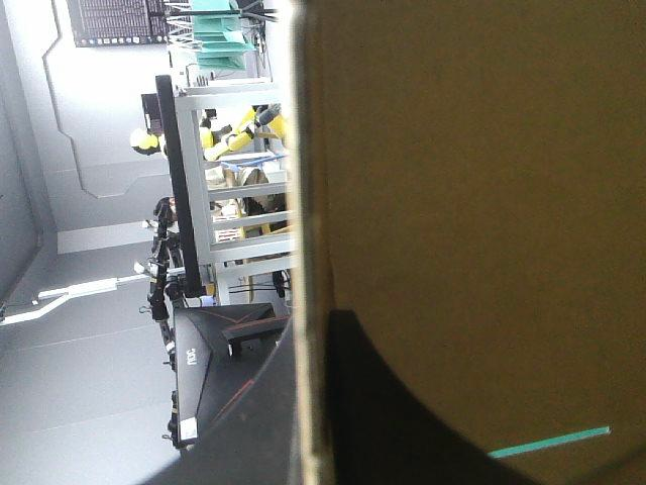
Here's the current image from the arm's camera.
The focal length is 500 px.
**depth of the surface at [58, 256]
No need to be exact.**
525 centimetres

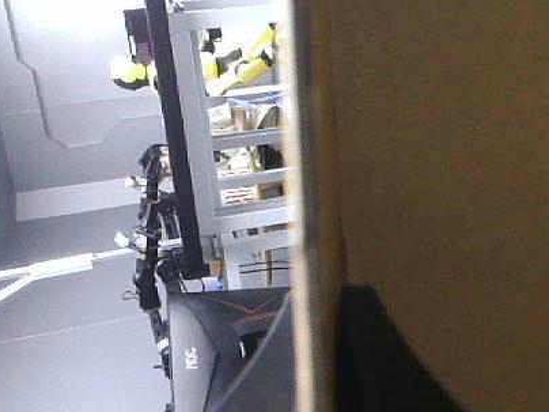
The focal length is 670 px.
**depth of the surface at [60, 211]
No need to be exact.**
559 centimetres

